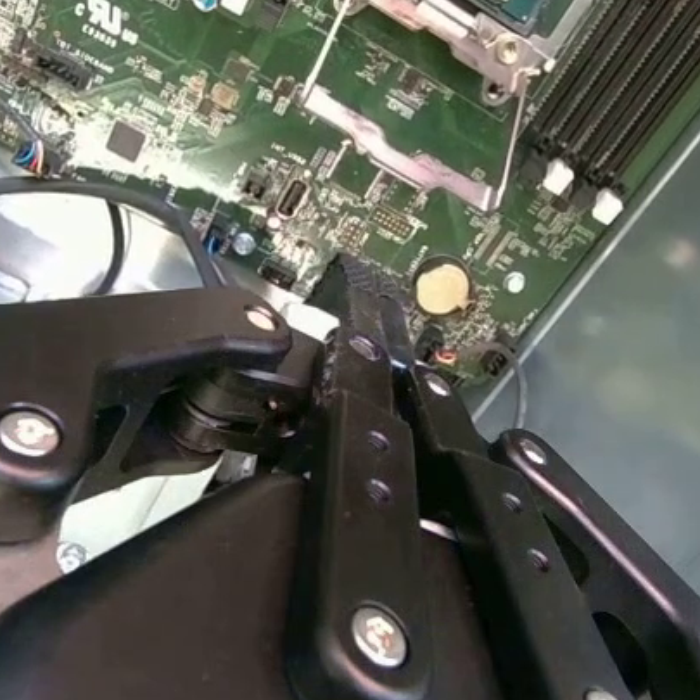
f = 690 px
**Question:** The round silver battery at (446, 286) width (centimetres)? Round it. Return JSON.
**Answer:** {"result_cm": 2}

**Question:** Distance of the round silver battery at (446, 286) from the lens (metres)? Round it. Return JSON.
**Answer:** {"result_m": 0.25}

